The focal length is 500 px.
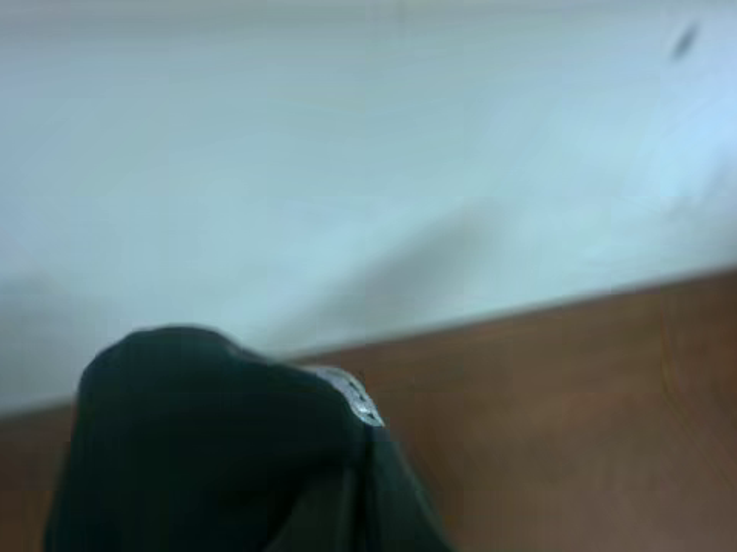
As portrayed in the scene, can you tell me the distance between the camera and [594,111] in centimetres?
42.2

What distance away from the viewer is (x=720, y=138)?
0.494m

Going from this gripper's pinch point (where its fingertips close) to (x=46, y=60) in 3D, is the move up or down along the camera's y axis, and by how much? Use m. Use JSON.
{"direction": "up", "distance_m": 0.155}

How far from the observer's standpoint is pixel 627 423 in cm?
53.4

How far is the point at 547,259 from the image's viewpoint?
56.5 cm

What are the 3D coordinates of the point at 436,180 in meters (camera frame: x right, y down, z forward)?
(0.059, -0.082, 0.428)

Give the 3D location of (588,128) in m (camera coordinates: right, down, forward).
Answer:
(0.192, -0.129, 0.433)

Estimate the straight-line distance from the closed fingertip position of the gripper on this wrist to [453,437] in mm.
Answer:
444

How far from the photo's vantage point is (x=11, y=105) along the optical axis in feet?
0.951

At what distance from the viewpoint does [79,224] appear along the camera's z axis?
36.2 centimetres

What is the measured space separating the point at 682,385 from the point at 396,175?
0.430m

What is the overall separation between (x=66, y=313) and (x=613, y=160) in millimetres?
512

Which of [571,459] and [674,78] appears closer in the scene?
[674,78]

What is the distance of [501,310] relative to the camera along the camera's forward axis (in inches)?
24.27

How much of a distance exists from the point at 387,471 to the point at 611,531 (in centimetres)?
49.1

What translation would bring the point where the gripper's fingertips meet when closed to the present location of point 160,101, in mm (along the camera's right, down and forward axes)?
(-130, -144, 218)

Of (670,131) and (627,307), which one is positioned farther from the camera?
(627,307)

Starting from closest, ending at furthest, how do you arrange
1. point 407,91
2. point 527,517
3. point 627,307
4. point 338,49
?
point 338,49
point 407,91
point 527,517
point 627,307

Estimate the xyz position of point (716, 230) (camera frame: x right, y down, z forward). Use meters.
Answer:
(0.436, -0.057, 0.620)

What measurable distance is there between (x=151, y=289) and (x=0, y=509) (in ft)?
0.788

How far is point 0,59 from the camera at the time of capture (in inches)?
10.66

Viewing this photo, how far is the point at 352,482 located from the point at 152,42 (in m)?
0.297

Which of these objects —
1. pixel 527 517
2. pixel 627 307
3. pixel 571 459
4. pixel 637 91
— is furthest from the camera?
pixel 627 307

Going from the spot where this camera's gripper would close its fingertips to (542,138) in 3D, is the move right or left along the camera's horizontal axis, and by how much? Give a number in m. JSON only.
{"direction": "right", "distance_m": 0.151}

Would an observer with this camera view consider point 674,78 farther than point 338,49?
Yes

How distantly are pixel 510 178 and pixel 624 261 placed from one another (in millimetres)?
257

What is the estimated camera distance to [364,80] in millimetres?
342
